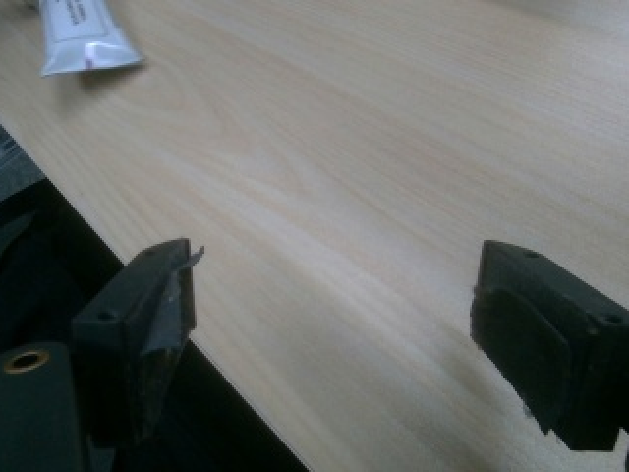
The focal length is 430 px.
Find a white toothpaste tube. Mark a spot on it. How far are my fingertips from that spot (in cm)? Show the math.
Where the fingertips would meet: at (327, 260), depth ≈ 11.2 cm
White toothpaste tube: at (87, 44), depth ≈ 20.7 cm
Ahead = object depth - fingertip depth = 20.7 - 11.2 = 9.5 cm
Right of the fingertips ≈ -10.9 cm
Down from the fingertips ≈ -10.0 cm
Total distance = √(ahead² + right² + down²) = √(9.5² + (-10.9)² + (-10.0)²) = 17.6 cm
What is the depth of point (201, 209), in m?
0.161
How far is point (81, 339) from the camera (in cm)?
6.4
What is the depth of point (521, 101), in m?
0.157
